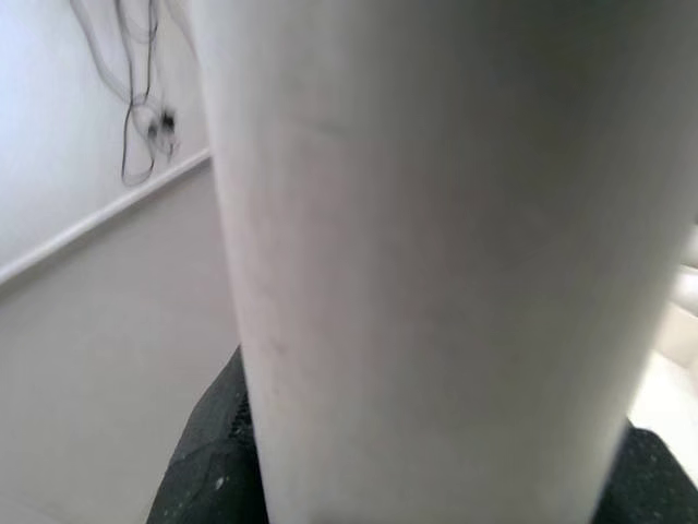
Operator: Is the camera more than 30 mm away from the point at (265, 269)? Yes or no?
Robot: Yes
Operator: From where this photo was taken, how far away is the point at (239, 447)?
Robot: 66 mm
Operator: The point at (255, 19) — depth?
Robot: 38 mm
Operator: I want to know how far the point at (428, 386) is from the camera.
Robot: 54 mm
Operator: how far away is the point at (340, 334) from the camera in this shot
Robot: 54 mm
